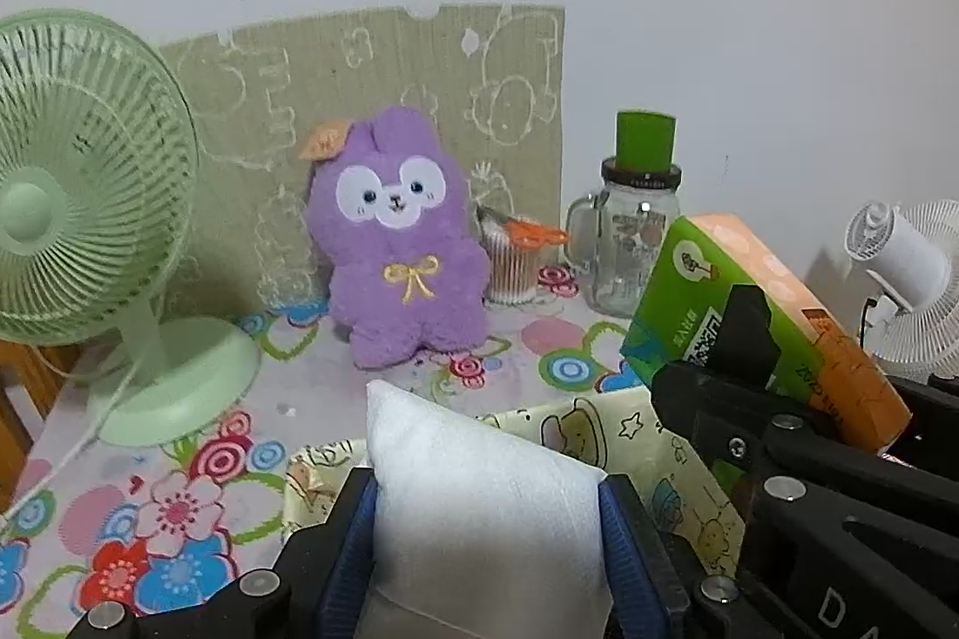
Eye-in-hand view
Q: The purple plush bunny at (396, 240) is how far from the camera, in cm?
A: ~40.5 cm
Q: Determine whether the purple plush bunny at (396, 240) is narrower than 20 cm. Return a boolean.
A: true
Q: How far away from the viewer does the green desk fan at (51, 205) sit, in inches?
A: ~8.4 in
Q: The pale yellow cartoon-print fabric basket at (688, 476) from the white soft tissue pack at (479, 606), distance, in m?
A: ~0.186 m
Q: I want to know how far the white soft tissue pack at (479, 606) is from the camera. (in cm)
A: ~9.0 cm
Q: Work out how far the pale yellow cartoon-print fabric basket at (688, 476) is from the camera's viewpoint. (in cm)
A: ~24.5 cm
